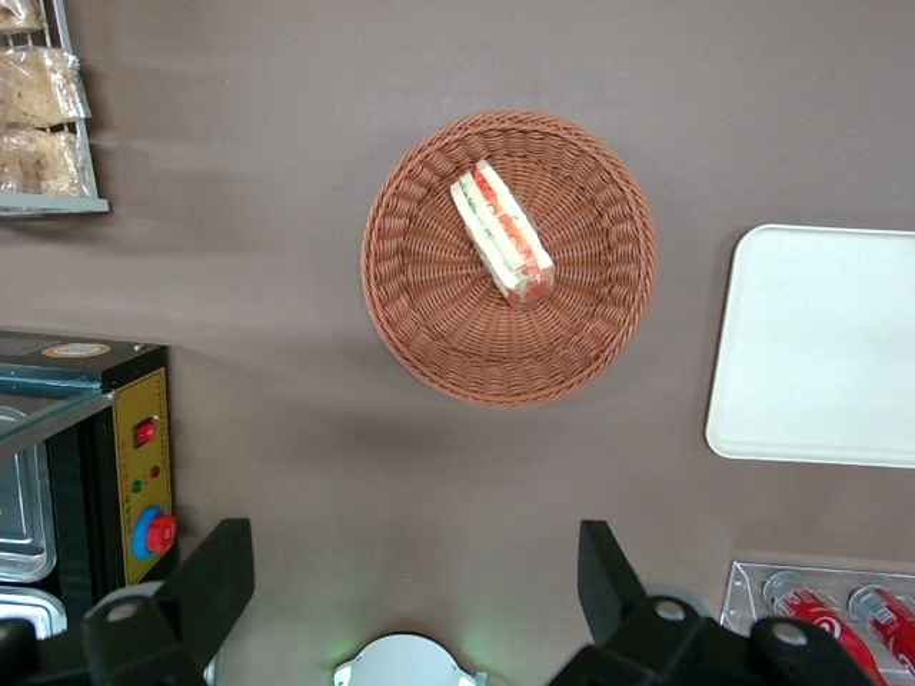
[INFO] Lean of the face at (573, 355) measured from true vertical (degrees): 46
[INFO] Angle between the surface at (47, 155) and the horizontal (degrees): 9
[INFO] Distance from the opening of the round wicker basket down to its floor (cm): 4.6
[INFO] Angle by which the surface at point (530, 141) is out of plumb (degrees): 29
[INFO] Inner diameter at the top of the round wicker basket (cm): 27.5
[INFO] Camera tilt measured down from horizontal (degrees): 77
